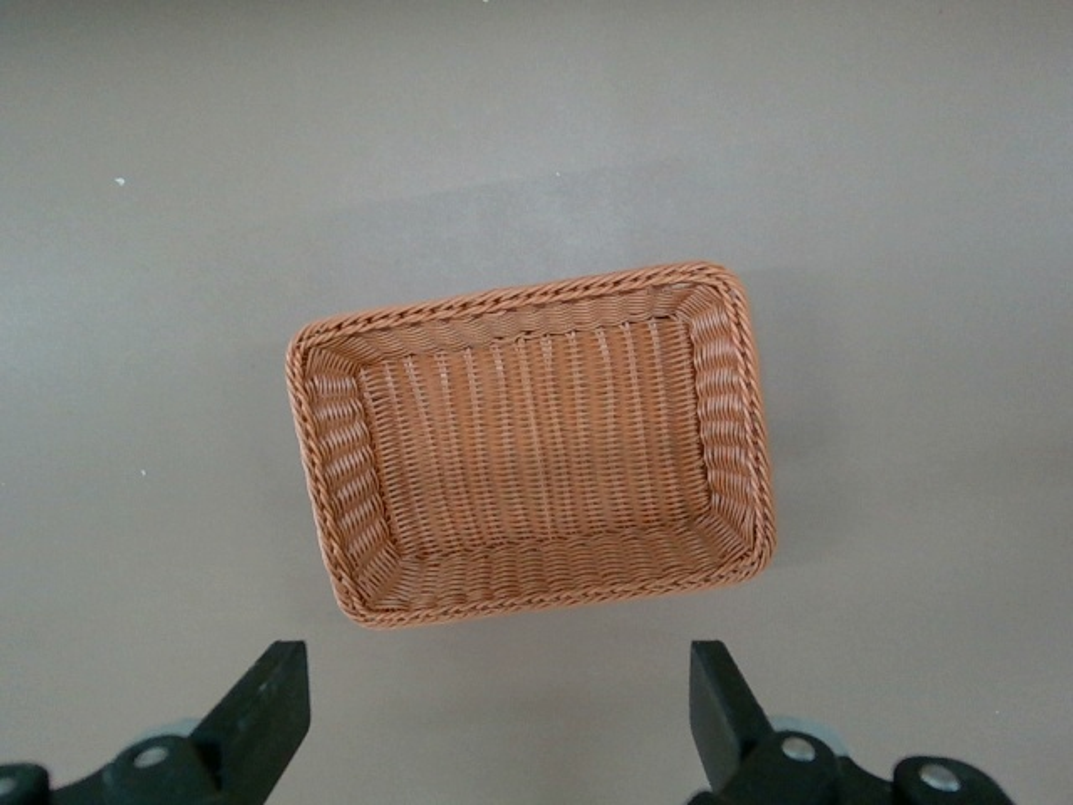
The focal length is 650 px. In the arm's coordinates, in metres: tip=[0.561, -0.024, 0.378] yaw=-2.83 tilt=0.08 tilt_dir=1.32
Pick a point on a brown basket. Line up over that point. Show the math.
Brown basket: pixel (539, 445)
Where the gripper would land: (549, 412)
Error right in the picture ≈ -0.010 m
Error up in the picture ≈ -0.027 m
Picture right, in the arm's axes = (cos(yaw), sin(yaw)) = (cos(-2.83), sin(-2.83)) = (-0.952, -0.307)
Picture up, in the arm's axes = (-sin(yaw), cos(yaw)) = (0.307, -0.952)
Move = error right · picture right + error up · picture up = -0.010 · (-0.952, -0.307) + (-0.027) · (0.307, -0.952) = (0.001, 0.029) m
Goal = tip + move = (0.561, -0.024) + (0.001, 0.029) = (0.562, 0.005) m
Distance to move = √(0.001² + 0.029²) = 0.029 m
Lined up before moving (within 0.02 m)? 0.029 ≥ 0.02, so no
